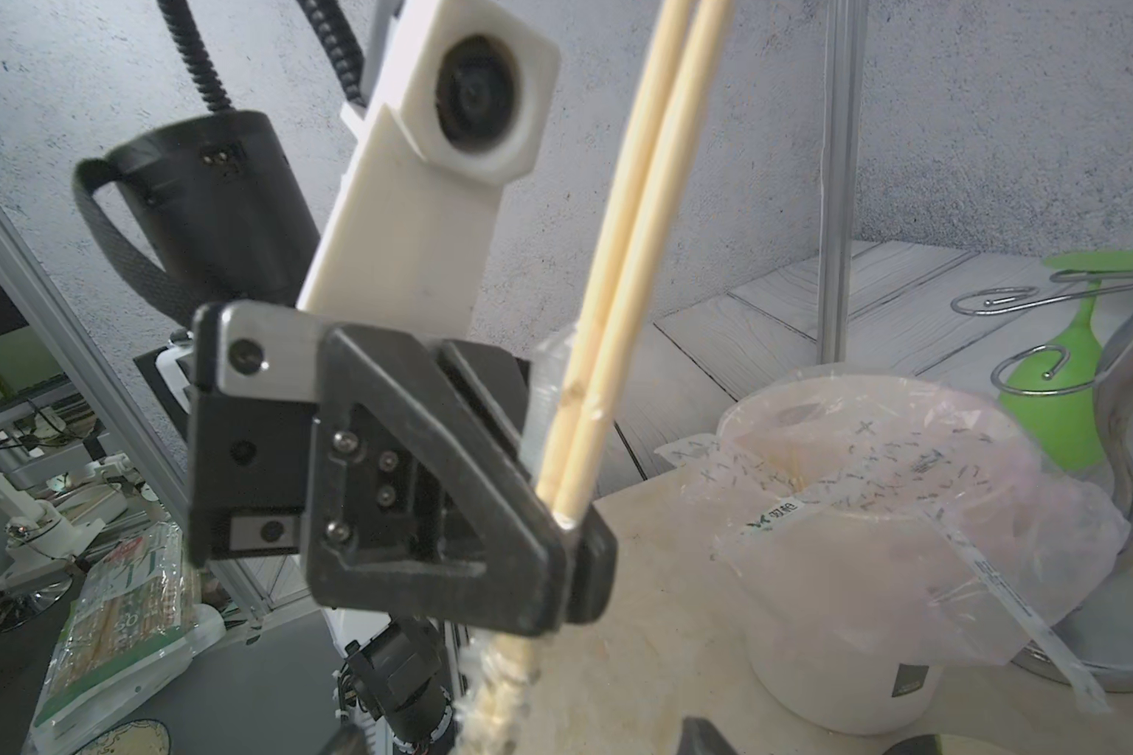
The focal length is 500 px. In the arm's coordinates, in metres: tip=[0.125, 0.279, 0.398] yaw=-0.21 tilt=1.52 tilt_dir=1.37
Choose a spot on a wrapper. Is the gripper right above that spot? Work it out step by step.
Wrapper: pixel (495, 714)
Where the gripper would land: (530, 732)
Offset right in the picture: about -0.005 m
Offset up in the picture: about 0.001 m
Picture right, in the arm's axes = (cos(yaw), sin(yaw)) = (cos(-0.21), sin(-0.21)) = (0.978, -0.208)
Picture up, in the arm's axes = (-sin(yaw), cos(yaw)) = (0.208, 0.978)
Move = offset right * picture right + offset up * picture up = -0.005 * (0.978, -0.208) + 0.001 * (0.208, 0.978) = (-0.005, 0.002) m
Target = tip + move = (0.125, 0.279) + (-0.005, 0.002) = (0.120, 0.281) m
Distance to move = sqrt((-0.005)^2 + 0.002^2) = 0.005 m
Lined up (within 0.02 m)? 0.005 < 0.02, so yes
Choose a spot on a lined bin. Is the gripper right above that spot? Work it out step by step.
Lined bin: pixel (825, 691)
Where the gripper would land: (530, 732)
Offset right in the picture: about 0.173 m
Offset up in the picture: about 0.211 m
Picture right, in the arm's axes = (cos(yaw), sin(yaw)) = (cos(-0.21), sin(-0.21)) = (0.978, -0.208)
Picture up, in the arm's axes = (-sin(yaw), cos(yaw)) = (0.208, 0.978)
Move = offset right * picture right + offset up * picture up = 0.173 * (0.978, -0.208) + 0.211 * (0.208, 0.978) = (0.213, 0.170) m
Target = tip + move = (0.125, 0.279) + (0.213, 0.170) = (0.338, 0.449) m
Distance to move = sqrt(0.213^2 + 0.170^2) = 0.273 m
Lined up (within 0.02 m)? 0.273 >= 0.02, so no
